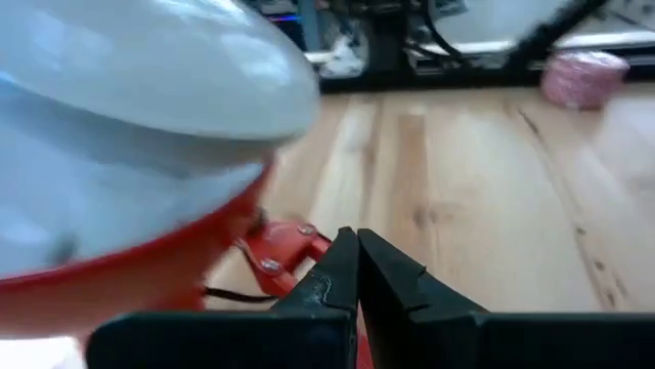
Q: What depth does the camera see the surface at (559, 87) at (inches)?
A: 12.8 inches
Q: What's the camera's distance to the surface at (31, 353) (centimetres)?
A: 19.0 centimetres
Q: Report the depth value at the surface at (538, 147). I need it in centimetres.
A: 28.3 centimetres
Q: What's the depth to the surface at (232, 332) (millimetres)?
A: 34 millimetres
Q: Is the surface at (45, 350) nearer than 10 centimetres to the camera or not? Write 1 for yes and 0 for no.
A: 0
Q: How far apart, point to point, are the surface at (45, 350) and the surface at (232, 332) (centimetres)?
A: 23.3 centimetres
